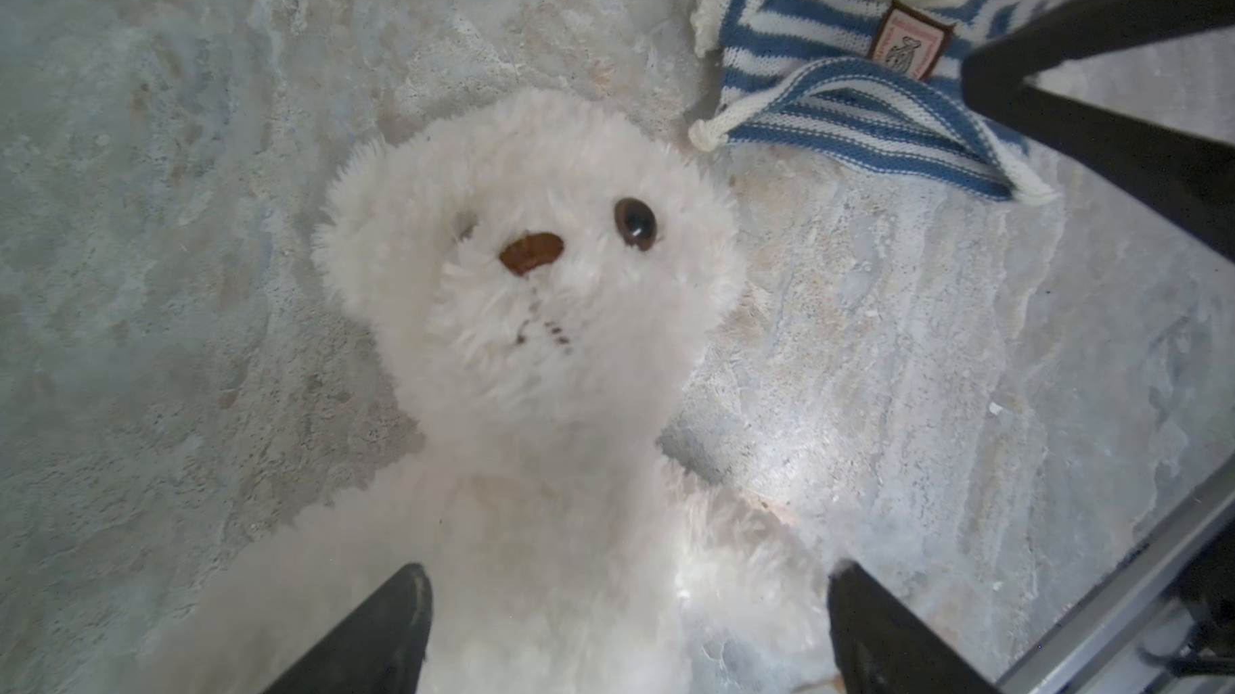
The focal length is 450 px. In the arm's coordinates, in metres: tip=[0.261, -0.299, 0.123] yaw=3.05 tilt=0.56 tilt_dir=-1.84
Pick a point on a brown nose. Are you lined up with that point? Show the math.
Brown nose: at (539, 247)
Going straight down, the gripper lands at: (596, 466)
Offset right in the image ≈ -0.019 m
Offset up in the image ≈ 0.071 m
Image right, in the arm's axes = (cos(yaw), sin(yaw)) = (cos(3.05), sin(3.05)) = (-0.996, 0.091)
Image up, in the arm's axes = (-sin(yaw), cos(yaw)) = (-0.091, -0.996)
Move = offset right × image right + offset up × image up = -0.019 × (-0.996, 0.091) + 0.071 × (-0.091, -0.996) = (0.012, -0.072) m
New position = tip + move = (0.261, -0.299) + (0.012, -0.072) = (0.273, -0.371) m
Distance to move = √(0.012² + (-0.072)²) = 0.073 m
Lined up (within 0.02 m)? 0.073 ≥ 0.02, so no
